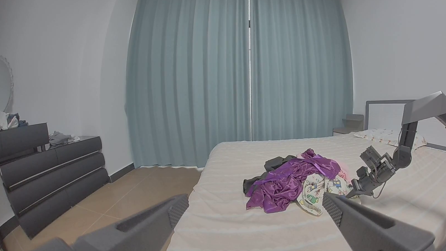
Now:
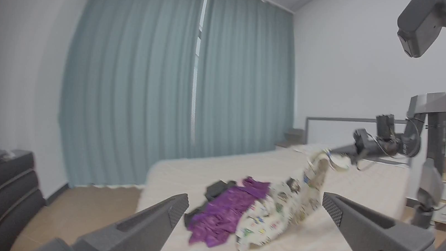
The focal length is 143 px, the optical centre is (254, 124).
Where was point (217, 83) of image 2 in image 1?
[271, 69]
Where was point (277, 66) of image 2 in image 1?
[331, 48]
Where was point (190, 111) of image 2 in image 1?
[248, 97]
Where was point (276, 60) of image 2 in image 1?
[329, 41]
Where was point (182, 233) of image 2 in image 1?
[241, 197]
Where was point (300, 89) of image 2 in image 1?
[358, 70]
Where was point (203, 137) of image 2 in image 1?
[260, 122]
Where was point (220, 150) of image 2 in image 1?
[277, 135]
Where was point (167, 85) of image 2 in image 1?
[225, 74]
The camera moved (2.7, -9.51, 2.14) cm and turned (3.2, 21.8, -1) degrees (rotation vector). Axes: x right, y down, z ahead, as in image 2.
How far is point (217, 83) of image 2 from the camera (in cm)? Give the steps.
In image 1: (271, 69)
Lens distortion: small
Corrected for the turn = (271, 69) rotated by (-3.2, -21.8, 1) degrees = (217, 77)
Disparity in y = 77 − 83 = -6 px, too small to triangulate
Depth by eye ≈ 173.2 cm
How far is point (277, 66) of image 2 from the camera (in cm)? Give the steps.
In image 1: (331, 48)
Lens distortion: too large to triangulate
Depth by eye ≈ 218.7 cm
